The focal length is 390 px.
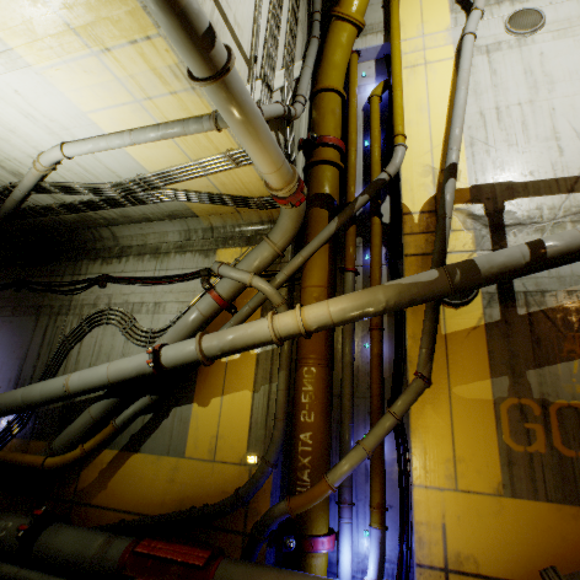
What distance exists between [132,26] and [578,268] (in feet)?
25.5

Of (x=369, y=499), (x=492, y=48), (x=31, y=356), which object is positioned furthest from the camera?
(x=31, y=356)

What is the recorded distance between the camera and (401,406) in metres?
6.62

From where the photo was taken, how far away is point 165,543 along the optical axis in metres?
6.59

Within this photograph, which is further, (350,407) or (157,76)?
(350,407)

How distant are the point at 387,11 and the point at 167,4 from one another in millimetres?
8661

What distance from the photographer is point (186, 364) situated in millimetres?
7415

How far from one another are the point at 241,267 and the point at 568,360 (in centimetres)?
595

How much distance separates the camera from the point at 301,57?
9.72 metres

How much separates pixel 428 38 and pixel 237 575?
11.6m

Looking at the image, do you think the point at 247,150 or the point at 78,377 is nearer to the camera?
the point at 247,150

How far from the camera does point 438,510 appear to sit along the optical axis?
251 inches

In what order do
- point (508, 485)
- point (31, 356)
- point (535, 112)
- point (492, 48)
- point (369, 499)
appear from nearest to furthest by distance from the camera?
1. point (508, 485)
2. point (369, 499)
3. point (535, 112)
4. point (492, 48)
5. point (31, 356)

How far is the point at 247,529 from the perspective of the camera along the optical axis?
7.23 meters

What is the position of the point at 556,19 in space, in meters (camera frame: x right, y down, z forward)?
(5.95, -6.06, 8.32)

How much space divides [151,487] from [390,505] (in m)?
4.55

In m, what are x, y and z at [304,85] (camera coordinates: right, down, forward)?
(0.32, -4.68, 8.63)

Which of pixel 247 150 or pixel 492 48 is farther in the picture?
pixel 492 48

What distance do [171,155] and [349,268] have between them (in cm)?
410

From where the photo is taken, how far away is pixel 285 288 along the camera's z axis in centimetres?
844

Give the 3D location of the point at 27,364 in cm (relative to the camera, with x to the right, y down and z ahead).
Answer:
(-664, 185, 1016)

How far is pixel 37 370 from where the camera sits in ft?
32.8

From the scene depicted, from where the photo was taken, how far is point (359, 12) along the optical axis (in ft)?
30.8
